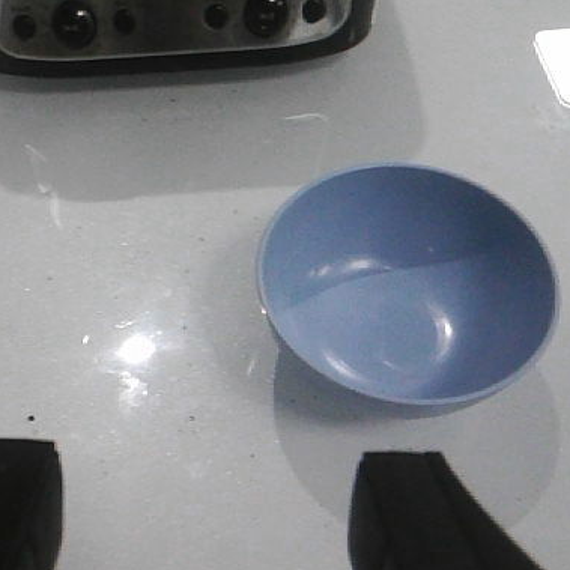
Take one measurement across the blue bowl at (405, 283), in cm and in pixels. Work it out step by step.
True size ≈ 13.1 cm
Edge pixels: (274, 218), (541, 351)
Size in pixels = √((541 - 274)² + (351 - 218)²) = 298 px
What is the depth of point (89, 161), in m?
0.449
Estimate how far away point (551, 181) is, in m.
0.436
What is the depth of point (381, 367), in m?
0.369
